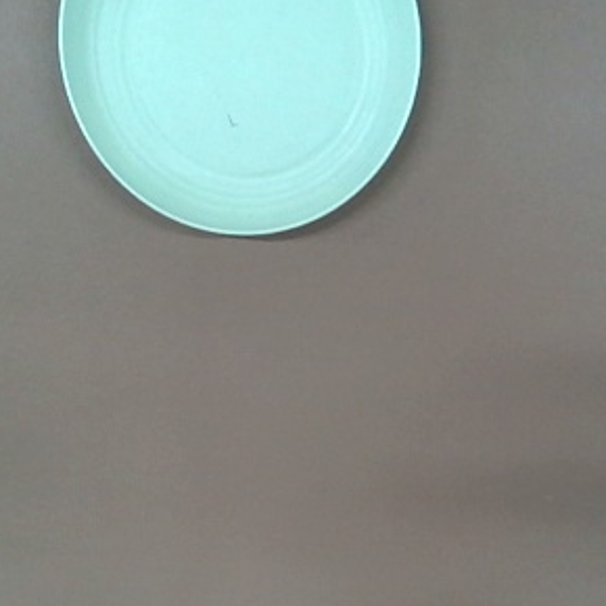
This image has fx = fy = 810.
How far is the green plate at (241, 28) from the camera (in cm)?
51.5
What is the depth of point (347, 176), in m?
0.539
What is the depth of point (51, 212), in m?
0.558
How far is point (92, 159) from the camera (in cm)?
54.7
